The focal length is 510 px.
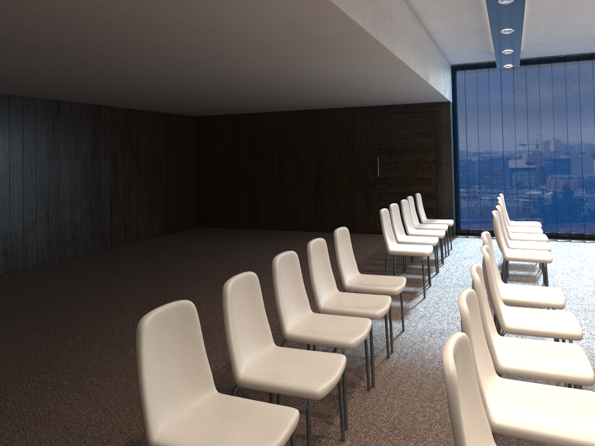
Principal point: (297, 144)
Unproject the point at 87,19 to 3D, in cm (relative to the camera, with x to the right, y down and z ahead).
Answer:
(-141, -84, 342)

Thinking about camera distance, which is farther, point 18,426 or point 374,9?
point 374,9

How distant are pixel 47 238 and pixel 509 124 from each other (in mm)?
7838

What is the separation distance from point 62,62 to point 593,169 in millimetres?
8184

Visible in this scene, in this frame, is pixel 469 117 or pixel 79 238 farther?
pixel 469 117

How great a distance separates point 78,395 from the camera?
10.7 feet

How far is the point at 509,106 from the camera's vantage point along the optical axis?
906cm

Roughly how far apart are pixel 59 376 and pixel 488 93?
8.00m

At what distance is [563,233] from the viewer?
8.69 m

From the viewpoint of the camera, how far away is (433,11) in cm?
587

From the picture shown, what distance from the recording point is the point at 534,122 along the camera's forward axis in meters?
8.90

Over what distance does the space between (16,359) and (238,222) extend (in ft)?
23.0

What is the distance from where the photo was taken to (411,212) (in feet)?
23.8

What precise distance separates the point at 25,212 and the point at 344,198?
5.50 metres

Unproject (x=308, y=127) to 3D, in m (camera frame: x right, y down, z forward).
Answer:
(0.22, -0.34, 10.27)

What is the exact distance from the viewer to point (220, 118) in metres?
11.1

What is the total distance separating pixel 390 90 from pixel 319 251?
4.19 metres

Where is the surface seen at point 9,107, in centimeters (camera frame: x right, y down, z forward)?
(-402, -52, 710)

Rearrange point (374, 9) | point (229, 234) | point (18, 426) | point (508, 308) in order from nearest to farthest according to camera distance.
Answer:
1. point (18, 426)
2. point (508, 308)
3. point (374, 9)
4. point (229, 234)

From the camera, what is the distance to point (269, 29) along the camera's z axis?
12.4 ft

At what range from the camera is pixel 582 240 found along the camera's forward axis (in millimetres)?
8569

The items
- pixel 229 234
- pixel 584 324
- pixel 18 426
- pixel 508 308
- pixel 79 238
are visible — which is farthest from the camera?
pixel 229 234

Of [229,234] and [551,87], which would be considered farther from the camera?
[229,234]
